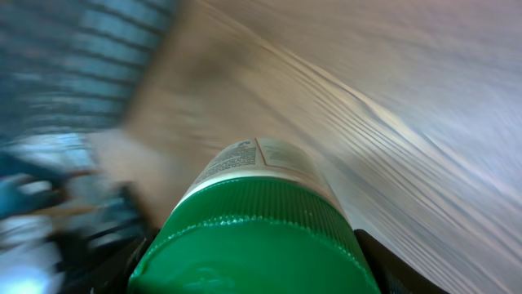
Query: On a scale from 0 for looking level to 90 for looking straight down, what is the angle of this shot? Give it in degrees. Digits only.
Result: 56
